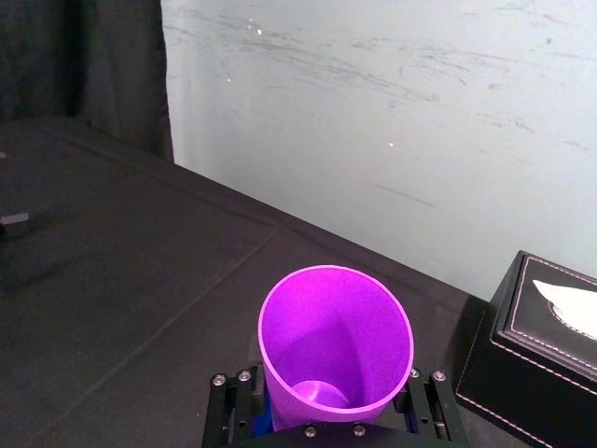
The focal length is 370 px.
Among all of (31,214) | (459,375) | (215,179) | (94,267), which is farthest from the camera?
(215,179)

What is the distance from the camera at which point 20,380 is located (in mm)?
301

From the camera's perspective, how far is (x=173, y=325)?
14.18 inches

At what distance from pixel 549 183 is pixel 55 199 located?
28.86 inches

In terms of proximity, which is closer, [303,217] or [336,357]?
[336,357]

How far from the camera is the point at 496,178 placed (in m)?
0.605

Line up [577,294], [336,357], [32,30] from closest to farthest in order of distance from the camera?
[336,357], [577,294], [32,30]

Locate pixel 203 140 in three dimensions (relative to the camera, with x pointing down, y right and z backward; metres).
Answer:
(-0.234, -0.258, -0.962)

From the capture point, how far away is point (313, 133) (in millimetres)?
763

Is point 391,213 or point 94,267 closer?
point 94,267

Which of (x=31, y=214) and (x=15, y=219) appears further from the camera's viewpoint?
(x=31, y=214)

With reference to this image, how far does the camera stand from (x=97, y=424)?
0.279m

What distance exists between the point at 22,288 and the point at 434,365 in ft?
1.390

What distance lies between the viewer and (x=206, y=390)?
12.20 inches

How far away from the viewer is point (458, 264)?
2.339 ft

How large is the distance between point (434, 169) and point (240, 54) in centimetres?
47.1

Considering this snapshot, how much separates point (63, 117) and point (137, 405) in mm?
678

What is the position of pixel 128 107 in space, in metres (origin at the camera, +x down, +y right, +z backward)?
(-0.276, -0.393, -0.823)

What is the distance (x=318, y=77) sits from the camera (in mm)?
701

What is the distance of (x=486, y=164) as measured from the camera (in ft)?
1.981

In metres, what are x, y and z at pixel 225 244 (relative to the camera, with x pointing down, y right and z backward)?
(0.018, -0.098, -0.468)

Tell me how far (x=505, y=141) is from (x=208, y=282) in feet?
1.623

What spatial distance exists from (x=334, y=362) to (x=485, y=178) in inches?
21.19
